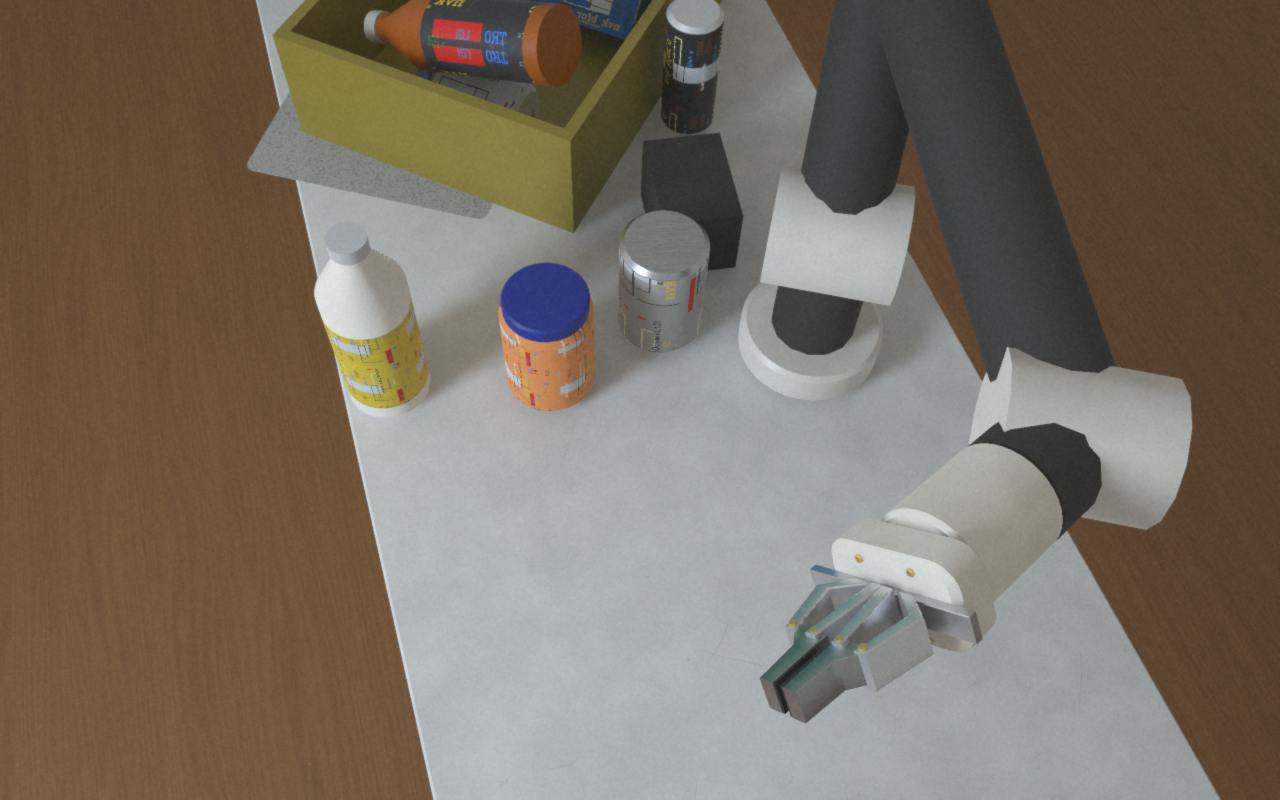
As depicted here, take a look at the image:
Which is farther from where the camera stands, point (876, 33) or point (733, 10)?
point (733, 10)

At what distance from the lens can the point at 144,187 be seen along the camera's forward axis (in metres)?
2.087

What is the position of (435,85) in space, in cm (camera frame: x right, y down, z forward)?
(-17.9, -27.6, 99.3)

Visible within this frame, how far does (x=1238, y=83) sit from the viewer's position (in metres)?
2.308

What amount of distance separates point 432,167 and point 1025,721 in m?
0.708

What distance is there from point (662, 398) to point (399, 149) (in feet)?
1.179

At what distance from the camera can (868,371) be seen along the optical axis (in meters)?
0.974

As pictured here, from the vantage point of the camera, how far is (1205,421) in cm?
187.8

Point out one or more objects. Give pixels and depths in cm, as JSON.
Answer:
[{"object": "jar", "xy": [548, 336], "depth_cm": 86.7}, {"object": "bottle", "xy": [371, 324], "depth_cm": 84.3}]

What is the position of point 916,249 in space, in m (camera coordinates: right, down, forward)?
(0.502, -0.273, 2.056)

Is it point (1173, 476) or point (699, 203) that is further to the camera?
point (699, 203)

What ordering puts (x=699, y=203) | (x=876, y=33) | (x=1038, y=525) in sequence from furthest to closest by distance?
(x=699, y=203)
(x=876, y=33)
(x=1038, y=525)

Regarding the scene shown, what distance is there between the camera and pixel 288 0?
1.226 m

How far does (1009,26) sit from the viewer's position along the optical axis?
7.814 feet

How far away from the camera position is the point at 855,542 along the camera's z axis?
0.602m

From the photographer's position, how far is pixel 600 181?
108.1cm

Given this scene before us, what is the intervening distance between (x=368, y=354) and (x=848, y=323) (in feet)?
1.265

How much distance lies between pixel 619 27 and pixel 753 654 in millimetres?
649
